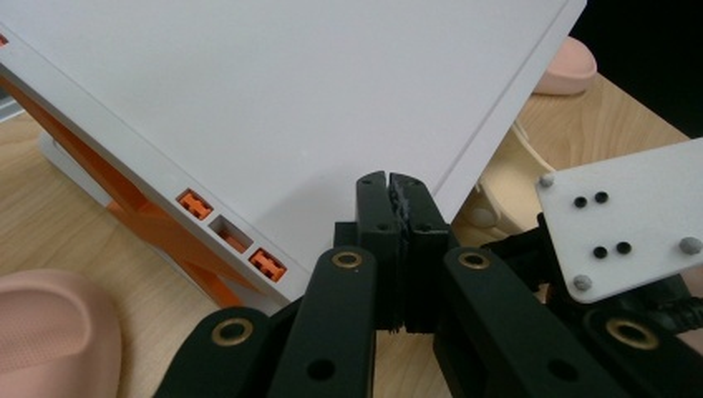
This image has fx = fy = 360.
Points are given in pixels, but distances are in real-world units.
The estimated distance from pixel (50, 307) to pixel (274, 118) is 183 millimeters.
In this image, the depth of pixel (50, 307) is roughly 198 millimeters.
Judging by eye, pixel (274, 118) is 121 millimeters from the camera.
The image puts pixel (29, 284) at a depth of 194 millimeters.
